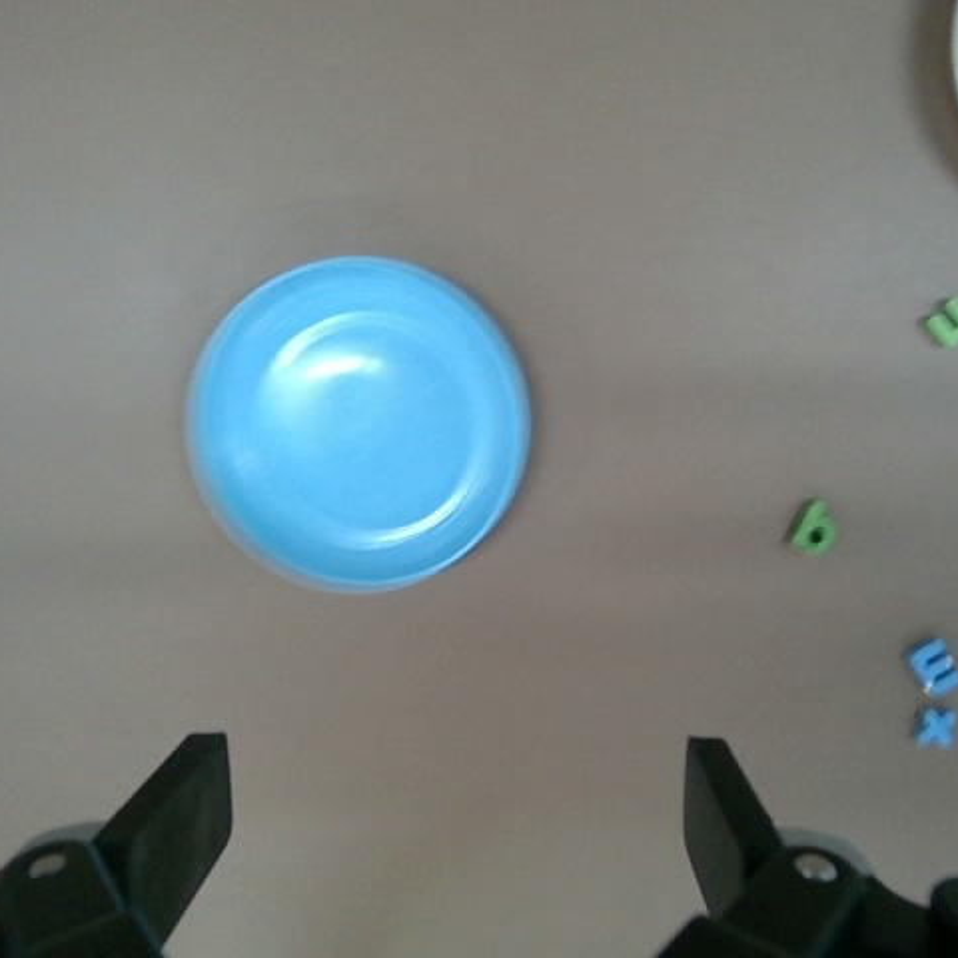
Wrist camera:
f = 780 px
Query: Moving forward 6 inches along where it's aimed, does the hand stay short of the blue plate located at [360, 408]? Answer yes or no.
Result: Yes
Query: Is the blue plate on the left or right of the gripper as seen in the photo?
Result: Left
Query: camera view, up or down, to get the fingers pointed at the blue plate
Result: Up
